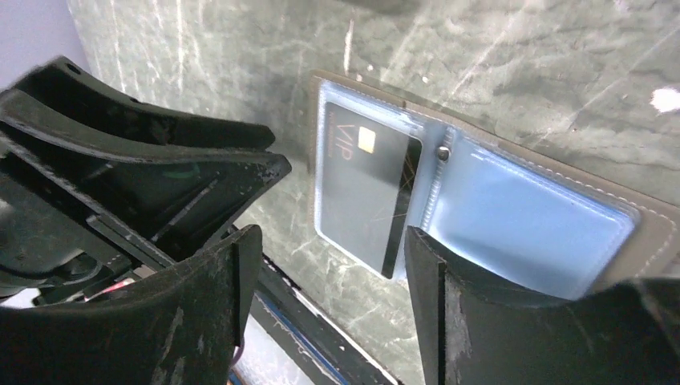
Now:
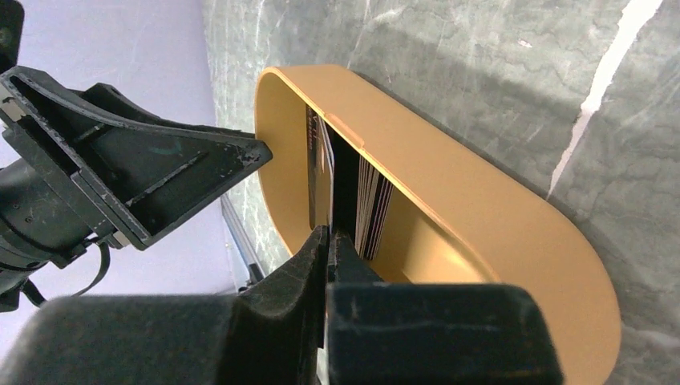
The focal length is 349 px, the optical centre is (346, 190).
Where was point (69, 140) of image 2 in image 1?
moved
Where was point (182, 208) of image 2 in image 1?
moved
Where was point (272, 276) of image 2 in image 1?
on the gripper
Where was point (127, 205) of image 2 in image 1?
moved
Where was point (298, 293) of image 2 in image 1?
on the gripper
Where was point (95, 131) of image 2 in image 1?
moved
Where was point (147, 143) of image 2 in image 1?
moved
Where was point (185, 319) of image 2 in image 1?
on the gripper
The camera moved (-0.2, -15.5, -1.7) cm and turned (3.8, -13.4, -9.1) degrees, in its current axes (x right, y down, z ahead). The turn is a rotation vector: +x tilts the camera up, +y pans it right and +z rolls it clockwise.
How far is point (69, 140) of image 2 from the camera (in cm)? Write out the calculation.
Match in image 1: it moved, so can't triangulate
Estimated depth ~ 16.7 cm
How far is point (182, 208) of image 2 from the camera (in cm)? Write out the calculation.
Match in image 1: it moved, so can't triangulate
Estimated depth ~ 19.4 cm
